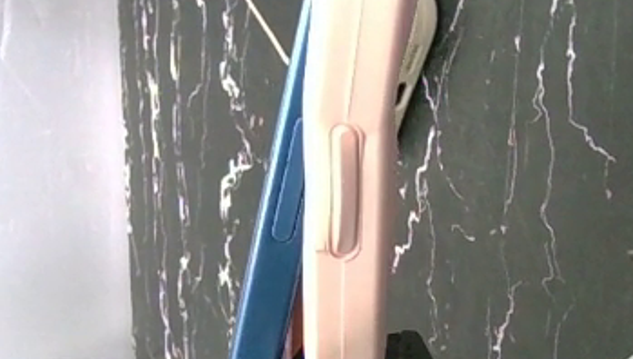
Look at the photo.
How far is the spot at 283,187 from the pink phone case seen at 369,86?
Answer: 2.3 centimeters
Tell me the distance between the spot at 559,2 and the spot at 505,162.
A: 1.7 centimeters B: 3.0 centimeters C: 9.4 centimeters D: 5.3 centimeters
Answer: D
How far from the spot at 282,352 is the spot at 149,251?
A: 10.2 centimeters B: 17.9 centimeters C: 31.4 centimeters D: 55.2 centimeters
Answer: D
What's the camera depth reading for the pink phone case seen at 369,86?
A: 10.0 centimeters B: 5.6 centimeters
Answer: A
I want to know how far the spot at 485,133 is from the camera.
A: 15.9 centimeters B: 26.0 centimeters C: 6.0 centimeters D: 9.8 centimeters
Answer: B
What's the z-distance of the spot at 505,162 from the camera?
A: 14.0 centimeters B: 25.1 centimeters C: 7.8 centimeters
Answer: B
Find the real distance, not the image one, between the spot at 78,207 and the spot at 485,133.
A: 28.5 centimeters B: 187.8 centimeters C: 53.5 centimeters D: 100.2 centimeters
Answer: C
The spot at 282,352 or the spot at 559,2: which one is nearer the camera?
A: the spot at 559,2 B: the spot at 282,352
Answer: B
